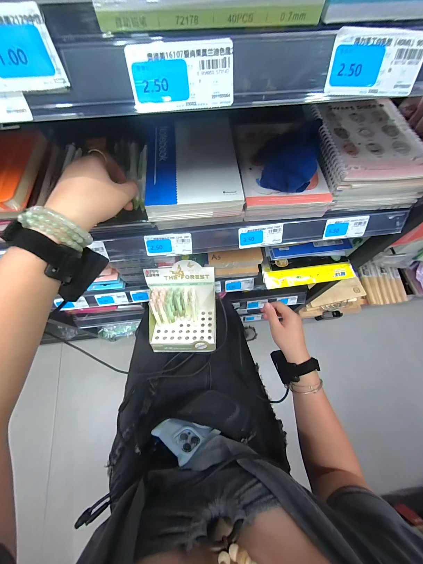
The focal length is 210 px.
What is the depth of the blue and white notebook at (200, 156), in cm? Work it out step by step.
Edges: (147, 162), (237, 162)
Physical size ≈ 15.1 cm
Size in pixels = 237 - 147 = 90 px
Distance = focal length * physical size / size in pixels = 210 * 15.1 / 90 = 35.2 cm
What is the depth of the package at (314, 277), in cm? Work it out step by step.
Edges: (263, 278), (354, 273)
Physical size ≈ 23.9 cm
Size in pixels = sqrt((354 - 263)^2 + (278 - 273)^2) = 91 px
Distance = focal length * physical size / size in pixels = 210 * 23.9 / 91 = 55.2 cm
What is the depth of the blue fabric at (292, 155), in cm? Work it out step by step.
Edges: (302, 124), (301, 192)
Physical size ≈ 10.9 cm
Size in pixels = sqrt((302 - 301)^2 + (192 - 124)^2) = 68 px
Distance = focal length * physical size / size in pixels = 210 * 10.9 / 68 = 33.7 cm
